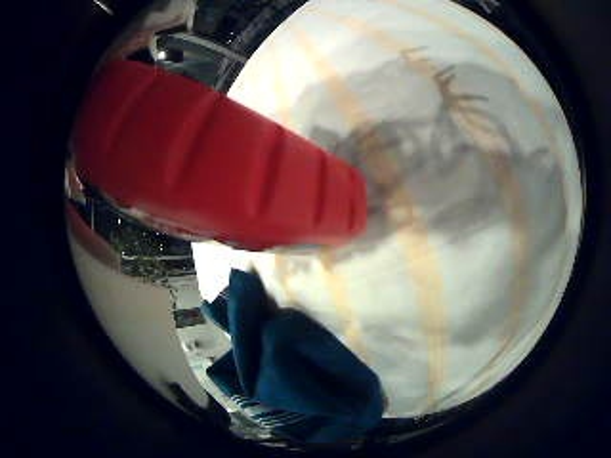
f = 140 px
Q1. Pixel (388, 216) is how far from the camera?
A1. Close to 8.1 cm.

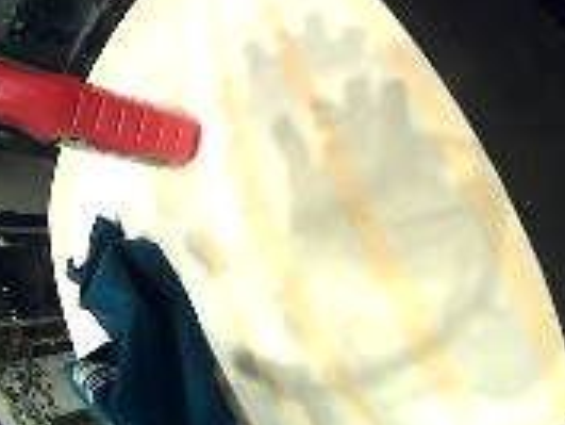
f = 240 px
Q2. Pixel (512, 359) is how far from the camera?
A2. Close to 8.1 cm.

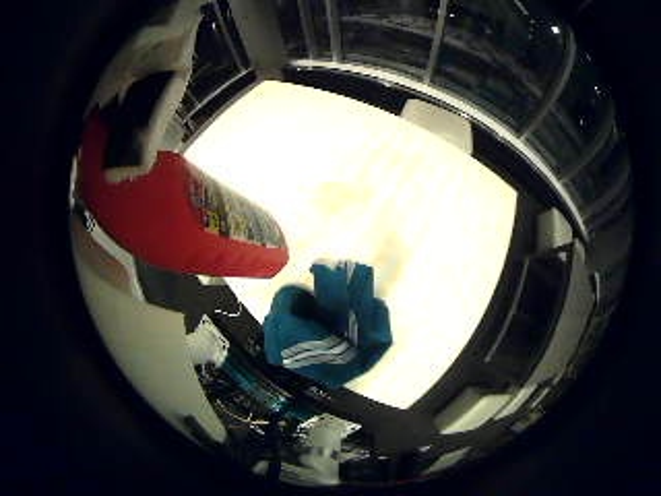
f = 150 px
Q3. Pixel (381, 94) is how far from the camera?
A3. Close to 193.6 cm.

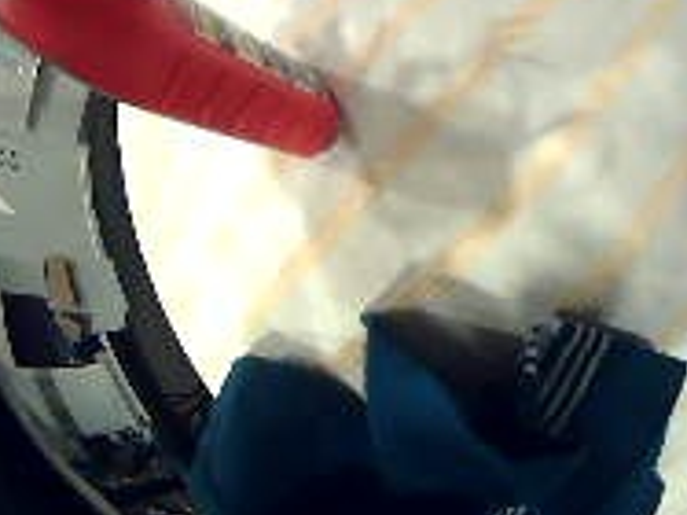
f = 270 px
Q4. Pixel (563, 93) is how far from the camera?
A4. Close to 9.5 cm.

